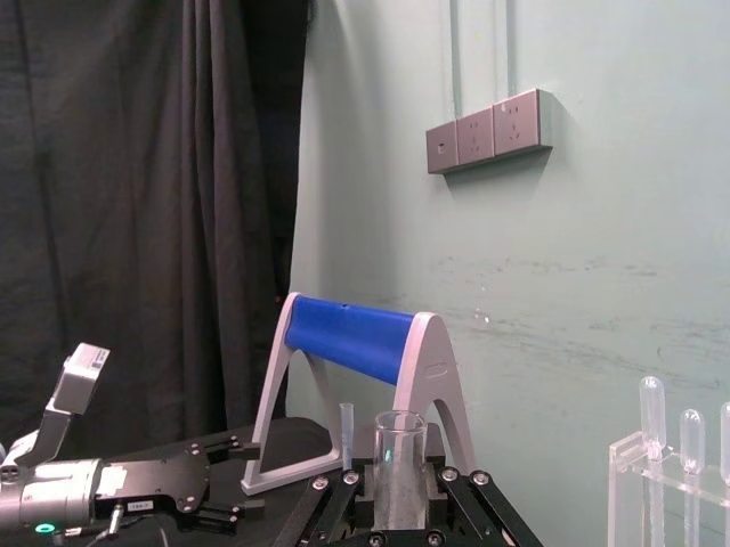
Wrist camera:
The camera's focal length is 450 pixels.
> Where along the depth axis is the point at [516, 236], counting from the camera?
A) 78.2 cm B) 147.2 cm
A)
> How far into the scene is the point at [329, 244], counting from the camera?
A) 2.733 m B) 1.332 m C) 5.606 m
B)
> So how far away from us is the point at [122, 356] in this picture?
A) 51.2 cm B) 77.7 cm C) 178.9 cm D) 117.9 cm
D)
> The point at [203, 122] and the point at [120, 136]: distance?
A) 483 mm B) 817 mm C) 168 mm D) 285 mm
D)
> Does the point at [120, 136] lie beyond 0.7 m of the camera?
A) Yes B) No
A)
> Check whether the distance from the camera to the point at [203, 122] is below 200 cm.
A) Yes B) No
A)
